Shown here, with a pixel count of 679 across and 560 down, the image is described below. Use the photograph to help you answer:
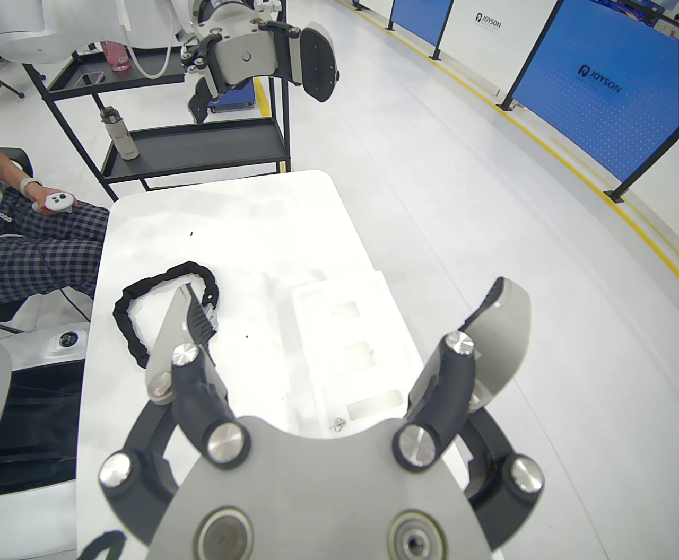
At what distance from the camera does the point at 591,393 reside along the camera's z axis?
103.6 centimetres

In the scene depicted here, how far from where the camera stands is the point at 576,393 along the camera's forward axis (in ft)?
3.385

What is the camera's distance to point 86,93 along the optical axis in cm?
74.4

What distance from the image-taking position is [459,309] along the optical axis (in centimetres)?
119.1

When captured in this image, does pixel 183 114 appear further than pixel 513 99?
No

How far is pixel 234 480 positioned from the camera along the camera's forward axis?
5.3 centimetres

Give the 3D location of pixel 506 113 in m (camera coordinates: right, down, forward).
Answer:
(1.792, -1.600, 2.455)

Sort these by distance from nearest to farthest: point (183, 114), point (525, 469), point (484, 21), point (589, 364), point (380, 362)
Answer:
point (525, 469) → point (380, 362) → point (589, 364) → point (183, 114) → point (484, 21)

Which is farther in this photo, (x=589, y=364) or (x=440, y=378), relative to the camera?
(x=589, y=364)

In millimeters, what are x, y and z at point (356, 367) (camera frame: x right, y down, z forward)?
(43, 173, 452)

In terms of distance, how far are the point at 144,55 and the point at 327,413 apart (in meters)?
1.395

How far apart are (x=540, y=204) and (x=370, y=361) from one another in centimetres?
196.2

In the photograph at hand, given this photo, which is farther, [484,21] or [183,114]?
[484,21]

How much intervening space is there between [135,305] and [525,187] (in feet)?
7.606

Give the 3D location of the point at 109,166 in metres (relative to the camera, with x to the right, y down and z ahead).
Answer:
(-0.905, -0.424, 0.987)

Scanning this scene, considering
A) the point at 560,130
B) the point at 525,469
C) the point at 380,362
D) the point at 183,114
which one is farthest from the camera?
the point at 560,130

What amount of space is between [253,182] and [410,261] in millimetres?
891

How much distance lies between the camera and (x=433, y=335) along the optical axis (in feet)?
3.635

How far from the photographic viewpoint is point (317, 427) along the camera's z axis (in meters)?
0.421

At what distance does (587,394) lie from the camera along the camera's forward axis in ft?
3.387

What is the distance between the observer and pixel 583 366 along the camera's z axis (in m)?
1.100

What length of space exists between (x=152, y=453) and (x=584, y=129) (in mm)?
3163

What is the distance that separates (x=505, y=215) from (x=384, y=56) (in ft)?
8.790
